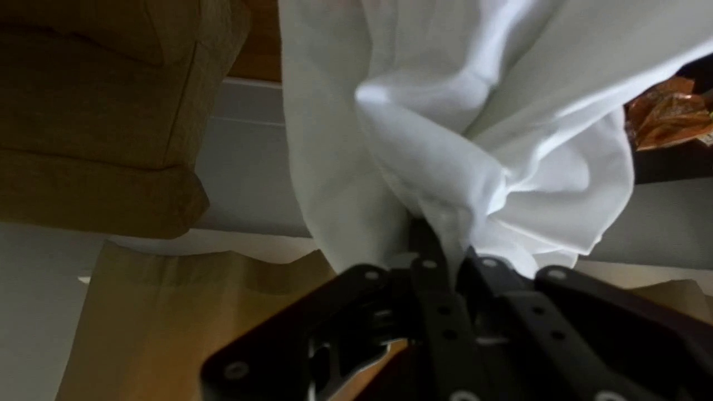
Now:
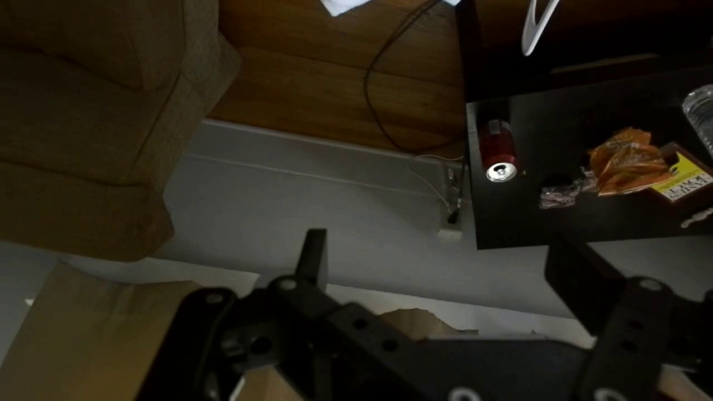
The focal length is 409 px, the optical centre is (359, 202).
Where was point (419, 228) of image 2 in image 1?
hidden
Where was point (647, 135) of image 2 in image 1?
[690, 82]
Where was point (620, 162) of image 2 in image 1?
[661, 114]
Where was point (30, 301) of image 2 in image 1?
[85, 278]
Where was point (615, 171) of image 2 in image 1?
[655, 123]
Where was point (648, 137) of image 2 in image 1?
[691, 86]
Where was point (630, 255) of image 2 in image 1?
[655, 192]
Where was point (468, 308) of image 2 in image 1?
hidden
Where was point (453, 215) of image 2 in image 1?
hidden
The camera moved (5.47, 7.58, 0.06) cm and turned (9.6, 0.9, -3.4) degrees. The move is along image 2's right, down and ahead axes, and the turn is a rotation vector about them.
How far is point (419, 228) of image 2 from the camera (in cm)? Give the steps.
Match in image 1: hidden, so can't triangulate
Depth ≈ 133.9 cm
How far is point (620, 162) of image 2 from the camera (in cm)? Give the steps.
Match in image 1: (661, 114)
Lens distortion: small
With the camera's turn undone = (661, 114) rotated by (-9.6, -0.9, 3.4) degrees = (648, 202)
Parallax in y = 202 − 162 = 40 px
Pixels from centre = 202 − 202 = 0 px
Depth = (focal length × move down − pixels from centre × move ahead) / parallax = (409 × 7.58 − 0 × 0.06) / 40 = (3100.22 − 0) / 40 = 3100.22 / 40 = 77.5 cm
